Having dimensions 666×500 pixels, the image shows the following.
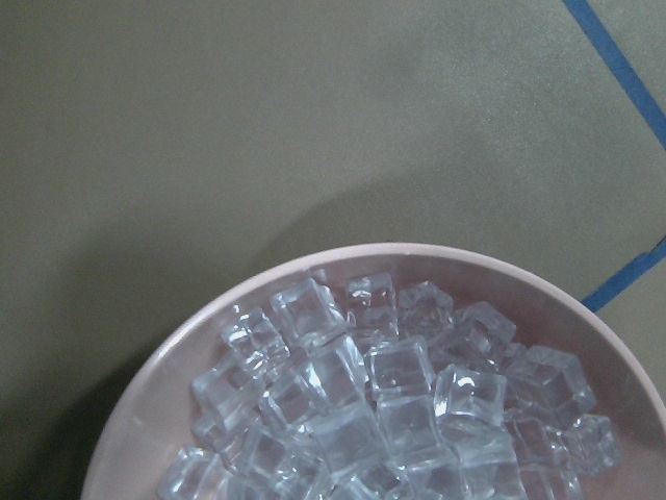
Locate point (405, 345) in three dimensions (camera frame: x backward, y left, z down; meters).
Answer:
(-0.202, -0.030, 0.041)

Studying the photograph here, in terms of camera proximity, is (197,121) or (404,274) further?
(197,121)

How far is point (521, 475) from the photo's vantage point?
8.11 inches

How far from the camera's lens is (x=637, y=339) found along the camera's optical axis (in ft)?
0.847

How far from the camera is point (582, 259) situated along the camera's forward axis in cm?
25.4

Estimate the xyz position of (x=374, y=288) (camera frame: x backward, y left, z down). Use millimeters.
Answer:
(-201, -17, 17)

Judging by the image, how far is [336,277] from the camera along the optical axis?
0.193 m

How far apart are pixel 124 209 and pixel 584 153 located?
0.236 meters

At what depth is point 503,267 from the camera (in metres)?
0.152

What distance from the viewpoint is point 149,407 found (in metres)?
0.170

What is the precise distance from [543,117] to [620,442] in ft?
0.512

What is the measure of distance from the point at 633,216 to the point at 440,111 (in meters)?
0.117

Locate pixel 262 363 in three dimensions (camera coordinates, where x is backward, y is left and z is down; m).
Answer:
(-0.196, 0.029, 0.047)

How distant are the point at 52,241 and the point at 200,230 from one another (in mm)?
72

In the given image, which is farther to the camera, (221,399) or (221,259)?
(221,259)

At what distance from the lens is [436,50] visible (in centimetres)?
24.3

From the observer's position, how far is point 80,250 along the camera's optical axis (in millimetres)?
237

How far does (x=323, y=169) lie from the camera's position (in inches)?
9.55

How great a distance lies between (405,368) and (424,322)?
0.021 meters

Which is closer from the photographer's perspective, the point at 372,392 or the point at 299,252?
the point at 372,392

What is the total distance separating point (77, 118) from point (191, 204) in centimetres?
6.9
